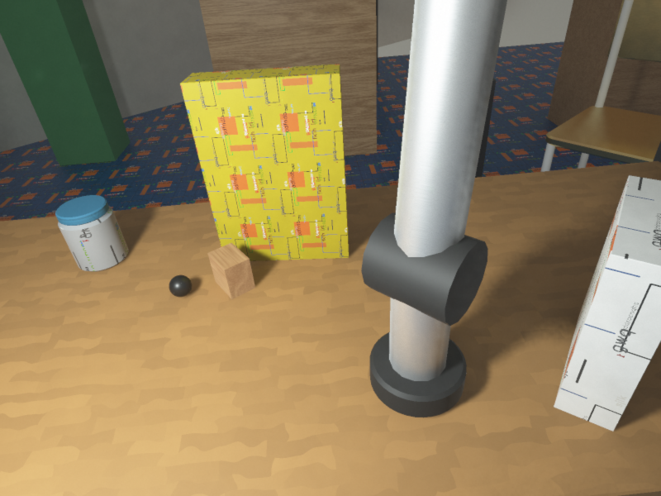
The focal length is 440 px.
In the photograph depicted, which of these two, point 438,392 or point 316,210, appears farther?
point 316,210

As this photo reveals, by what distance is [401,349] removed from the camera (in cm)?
45.1

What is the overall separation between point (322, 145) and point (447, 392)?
1.152ft

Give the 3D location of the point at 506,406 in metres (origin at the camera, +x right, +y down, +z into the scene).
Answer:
(0.190, 0.171, 0.474)

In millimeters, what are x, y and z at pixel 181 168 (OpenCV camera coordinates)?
(-885, -473, 2607)

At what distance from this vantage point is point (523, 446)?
436mm

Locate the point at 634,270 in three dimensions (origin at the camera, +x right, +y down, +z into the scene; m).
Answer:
(0.242, 0.018, 0.350)

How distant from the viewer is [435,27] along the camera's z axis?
0.961ft

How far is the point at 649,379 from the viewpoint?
48.9cm

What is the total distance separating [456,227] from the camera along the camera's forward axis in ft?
1.199

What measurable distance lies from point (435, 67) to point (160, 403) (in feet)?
1.482

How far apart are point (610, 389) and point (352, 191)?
58.6cm

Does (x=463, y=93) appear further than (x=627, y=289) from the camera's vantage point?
No

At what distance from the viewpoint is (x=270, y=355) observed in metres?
0.554

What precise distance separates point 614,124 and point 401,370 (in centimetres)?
151.4

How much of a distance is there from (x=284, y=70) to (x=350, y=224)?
304 mm

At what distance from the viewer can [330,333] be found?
57.8 centimetres

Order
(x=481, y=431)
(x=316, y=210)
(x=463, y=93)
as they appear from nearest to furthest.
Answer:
1. (x=463, y=93)
2. (x=481, y=431)
3. (x=316, y=210)

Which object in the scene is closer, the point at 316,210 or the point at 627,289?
the point at 627,289

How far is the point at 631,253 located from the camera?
13.90 inches

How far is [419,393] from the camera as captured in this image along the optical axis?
0.453m

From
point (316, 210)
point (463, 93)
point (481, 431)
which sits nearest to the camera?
point (463, 93)

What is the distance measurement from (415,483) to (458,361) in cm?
13.3
